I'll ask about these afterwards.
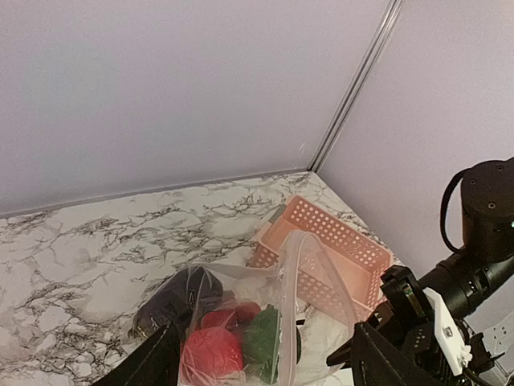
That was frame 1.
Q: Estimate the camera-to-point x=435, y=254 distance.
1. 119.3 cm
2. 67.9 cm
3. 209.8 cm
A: 2
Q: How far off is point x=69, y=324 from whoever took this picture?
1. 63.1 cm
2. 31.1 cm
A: 2
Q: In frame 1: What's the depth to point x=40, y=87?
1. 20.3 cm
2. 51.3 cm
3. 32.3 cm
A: 3
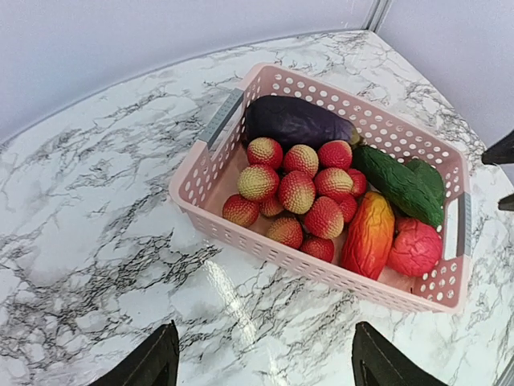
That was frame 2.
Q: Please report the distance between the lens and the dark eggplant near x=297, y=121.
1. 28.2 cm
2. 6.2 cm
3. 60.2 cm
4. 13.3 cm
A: 1
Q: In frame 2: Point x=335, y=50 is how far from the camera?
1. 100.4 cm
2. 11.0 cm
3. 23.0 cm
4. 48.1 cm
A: 4
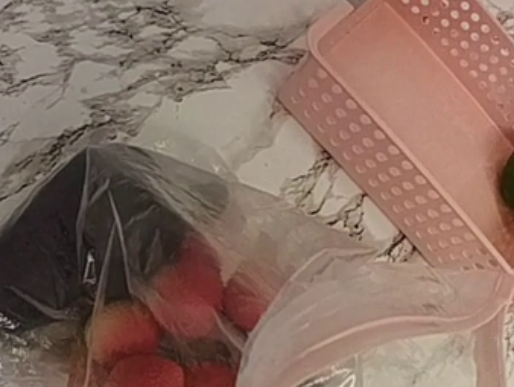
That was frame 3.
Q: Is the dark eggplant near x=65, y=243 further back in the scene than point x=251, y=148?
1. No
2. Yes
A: 1
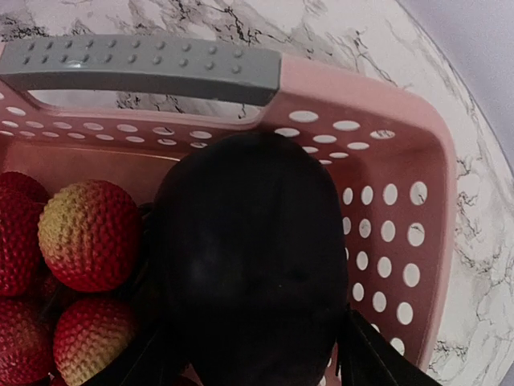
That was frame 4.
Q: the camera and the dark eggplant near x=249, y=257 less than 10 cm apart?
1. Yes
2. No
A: 1
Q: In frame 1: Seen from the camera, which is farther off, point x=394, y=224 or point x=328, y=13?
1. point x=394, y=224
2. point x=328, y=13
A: 1
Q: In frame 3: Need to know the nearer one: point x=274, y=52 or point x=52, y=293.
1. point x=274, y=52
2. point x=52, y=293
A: 2
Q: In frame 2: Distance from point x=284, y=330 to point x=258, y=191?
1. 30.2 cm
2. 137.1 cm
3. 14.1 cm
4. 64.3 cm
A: 3
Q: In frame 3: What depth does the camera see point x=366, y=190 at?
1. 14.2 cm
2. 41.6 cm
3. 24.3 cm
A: 2
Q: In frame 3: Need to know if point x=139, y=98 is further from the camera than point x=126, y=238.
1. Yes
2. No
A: 1
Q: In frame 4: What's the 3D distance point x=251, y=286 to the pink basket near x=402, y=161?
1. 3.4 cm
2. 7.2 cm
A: 2
